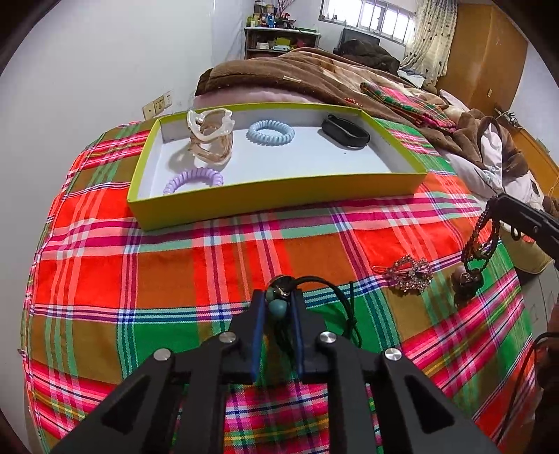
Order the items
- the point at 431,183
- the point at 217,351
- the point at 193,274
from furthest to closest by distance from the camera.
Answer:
the point at 431,183
the point at 193,274
the point at 217,351

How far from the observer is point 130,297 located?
116mm

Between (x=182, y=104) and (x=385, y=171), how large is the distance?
4.447 feet

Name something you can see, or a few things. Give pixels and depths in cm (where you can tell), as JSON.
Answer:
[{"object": "black cord hair tie", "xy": [316, 307]}, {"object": "yellow tray", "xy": [280, 196], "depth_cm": 15.5}, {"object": "plaid-covered counter", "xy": [147, 279], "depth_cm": 12.4}]

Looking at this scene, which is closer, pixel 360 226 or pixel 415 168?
pixel 360 226

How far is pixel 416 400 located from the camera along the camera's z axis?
4.5 cm

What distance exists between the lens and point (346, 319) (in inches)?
4.90

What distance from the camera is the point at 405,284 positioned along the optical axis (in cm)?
13.6

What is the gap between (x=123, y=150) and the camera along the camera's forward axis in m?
0.205

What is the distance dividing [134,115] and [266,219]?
1.049 m

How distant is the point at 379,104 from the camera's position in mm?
490

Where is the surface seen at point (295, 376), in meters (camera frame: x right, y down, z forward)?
(0.011, 0.077, 0.104)

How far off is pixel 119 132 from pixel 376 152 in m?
0.375

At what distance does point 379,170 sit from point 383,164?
20 mm

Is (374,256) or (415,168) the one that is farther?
(415,168)

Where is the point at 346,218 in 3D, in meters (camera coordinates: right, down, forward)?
(0.058, -0.018, 0.170)

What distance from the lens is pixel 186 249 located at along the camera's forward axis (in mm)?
141

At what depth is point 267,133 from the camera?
0.772 ft
